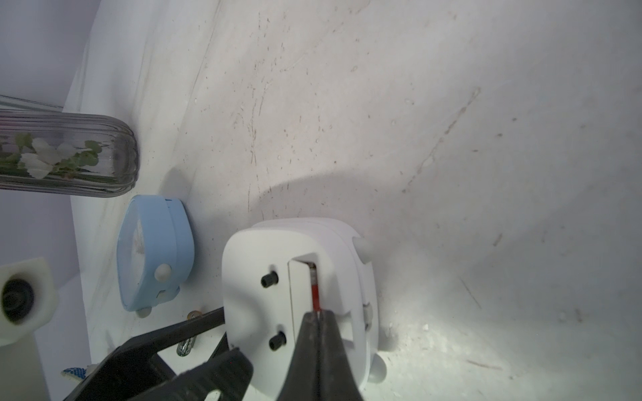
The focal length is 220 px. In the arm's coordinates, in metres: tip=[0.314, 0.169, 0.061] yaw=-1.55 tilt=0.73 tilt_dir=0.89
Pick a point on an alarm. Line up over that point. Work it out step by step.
Alarm: at (256, 264)
Where the gripper would land: (362, 286)
Error right in the picture ≈ -0.044 m
Error up in the picture ≈ 0.015 m
Picture right, in the arm's axes = (cos(yaw), sin(yaw)) = (cos(-1.55), sin(-1.55)) = (0.021, -1.000)
Picture up, in the arm's axes = (-sin(yaw), cos(yaw)) = (1.000, 0.021)
Move = error right × picture right + error up × picture up = -0.044 × (0.021, -1.000) + 0.015 × (1.000, 0.021) = (0.014, 0.044) m
Target = tip + move = (0.314, 0.169) + (0.014, 0.044) = (0.328, 0.213) m
Distance to move = √(0.014² + 0.044²) = 0.046 m
Lined up already (within 0.02 m)? 0.046 ≥ 0.02, so no
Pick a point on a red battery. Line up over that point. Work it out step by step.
Red battery: at (315, 291)
Where the gripper would land: (362, 286)
Error right in the picture ≈ -0.005 m
Error up in the picture ≈ 0.010 m, ignoring height (the point only appears below the landing spot because of the viewpoint)
Picture right, in the arm's axes = (cos(yaw), sin(yaw)) = (cos(-1.55), sin(-1.55)) = (0.021, -1.000)
Picture up, in the arm's axes = (-sin(yaw), cos(yaw)) = (1.000, 0.021)
Move = error right × picture right + error up × picture up = -0.005 × (0.021, -1.000) + 0.010 × (1.000, 0.021) = (0.010, 0.005) m
Target = tip + move = (0.314, 0.169) + (0.010, 0.005) = (0.324, 0.174) m
Distance to move = √(0.010² + 0.005²) = 0.011 m
Lined up already (within 0.02 m)? 0.011 < 0.02, so yes
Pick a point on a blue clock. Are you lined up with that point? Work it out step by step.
Blue clock: at (152, 256)
Where the gripper would land: (362, 286)
Error right in the picture ≈ -0.167 m
Error up in the picture ≈ 0.000 m
Picture right, in the arm's axes = (cos(yaw), sin(yaw)) = (cos(-1.55), sin(-1.55)) = (0.021, -1.000)
Picture up, in the arm's axes = (-sin(yaw), cos(yaw)) = (1.000, 0.021)
Move = error right × picture right + error up × picture up = -0.167 × (0.021, -1.000) + 0.000 × (1.000, 0.021) = (-0.004, 0.167) m
Target = tip + move = (0.314, 0.169) + (-0.004, 0.167) = (0.310, 0.336) m
Distance to move = √((-0.004)² + 0.167²) = 0.167 m
Lined up (within 0.02 m)? 0.167 ≥ 0.02, so no
